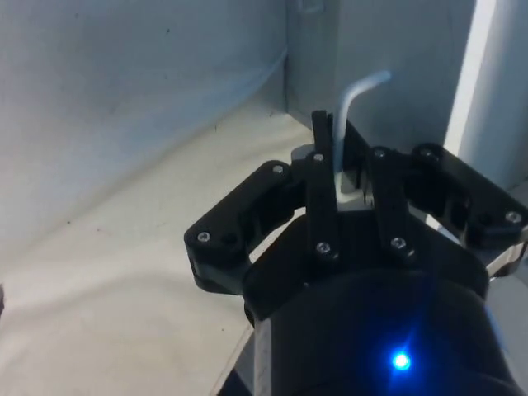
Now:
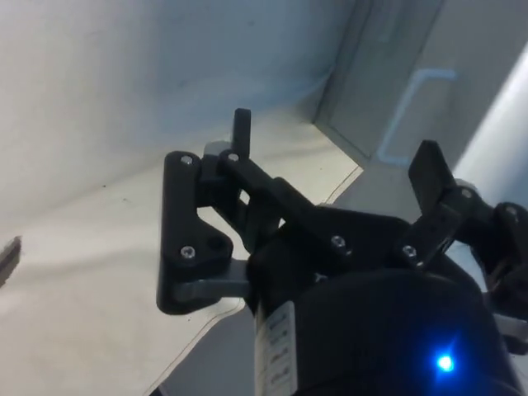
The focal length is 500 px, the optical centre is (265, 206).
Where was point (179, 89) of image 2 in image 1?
[112, 113]
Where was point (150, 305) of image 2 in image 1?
[172, 324]
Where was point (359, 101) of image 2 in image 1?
[316, 80]
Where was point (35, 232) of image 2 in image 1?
[15, 276]
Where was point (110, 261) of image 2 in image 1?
[108, 289]
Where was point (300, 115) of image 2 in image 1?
[268, 107]
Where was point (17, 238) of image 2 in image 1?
[1, 286]
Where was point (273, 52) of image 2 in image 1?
[205, 52]
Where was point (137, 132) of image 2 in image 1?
[83, 163]
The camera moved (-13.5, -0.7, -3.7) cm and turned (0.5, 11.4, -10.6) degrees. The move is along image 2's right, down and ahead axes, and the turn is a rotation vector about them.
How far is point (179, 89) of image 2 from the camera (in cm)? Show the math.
In image 1: (112, 113)
Lens distortion: small
Without the rotation = (112, 113) rotated by (-0.5, -11.4, 10.6) degrees = (17, 72)
Shift in x = 17 - 179 = -162 px
Pixels from centre = 17 - 265 = -248 px
Depth = (focal length · move right - pixels from centre · move ahead) / shift = (500 · (-13.5) - (-248) · (-3.7)) / (-162) = (-6750 - 917.6) / (-162) = -7667.6 / (-162) = 47.3 cm
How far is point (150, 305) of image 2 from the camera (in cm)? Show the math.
In image 1: (172, 324)
Lens distortion: small
Without the rotation = (172, 324) rotated by (-0.5, -11.4, 10.6) degrees = (41, 306)
Shift in x = 41 - 150 = -109 px
Pixels from centre = 41 - 265 = -224 px
Depth = (focal length · move right - pixels from centre · move ahead) / shift = (500 · (-13.5) - (-224) · (-3.7)) / (-109) = (-6750 - 828.8) / (-109) = -7578.8 / (-109) = 69.5 cm
